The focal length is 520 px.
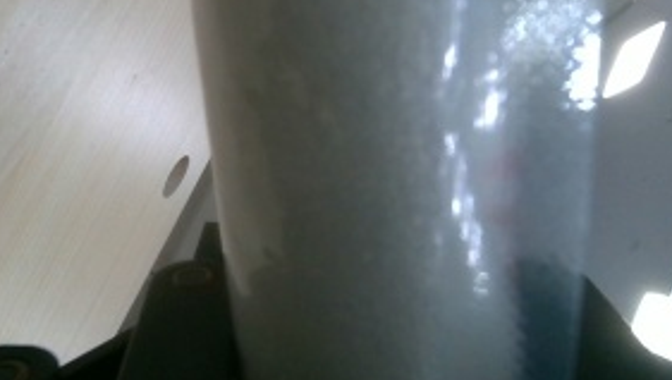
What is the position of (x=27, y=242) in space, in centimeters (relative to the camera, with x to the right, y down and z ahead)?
(-19.6, 3.4, 31.6)

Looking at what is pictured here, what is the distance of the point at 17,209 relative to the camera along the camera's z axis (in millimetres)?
289

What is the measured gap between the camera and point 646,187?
224.4 cm

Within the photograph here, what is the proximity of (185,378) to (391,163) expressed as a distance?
0.04 meters

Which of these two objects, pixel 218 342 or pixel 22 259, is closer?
pixel 218 342

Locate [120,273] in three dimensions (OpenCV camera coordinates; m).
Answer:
(-0.219, 0.085, 0.516)

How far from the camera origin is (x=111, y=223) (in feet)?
1.42

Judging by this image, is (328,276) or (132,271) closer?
(328,276)

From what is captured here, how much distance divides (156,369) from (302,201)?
0.089 ft

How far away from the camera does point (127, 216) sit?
18.21 inches

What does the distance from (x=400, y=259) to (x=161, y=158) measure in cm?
44.9

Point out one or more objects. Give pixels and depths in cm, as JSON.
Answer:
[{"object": "bag", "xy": [395, 170], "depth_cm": 5.6}]

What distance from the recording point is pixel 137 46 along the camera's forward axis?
33.3cm

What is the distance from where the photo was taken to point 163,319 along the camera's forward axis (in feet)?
0.23

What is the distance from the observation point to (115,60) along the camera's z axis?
31.5 cm

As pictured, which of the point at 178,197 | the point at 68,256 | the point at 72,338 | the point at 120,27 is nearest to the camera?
the point at 120,27

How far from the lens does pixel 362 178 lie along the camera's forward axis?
0.184 feet

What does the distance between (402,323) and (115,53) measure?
307 millimetres
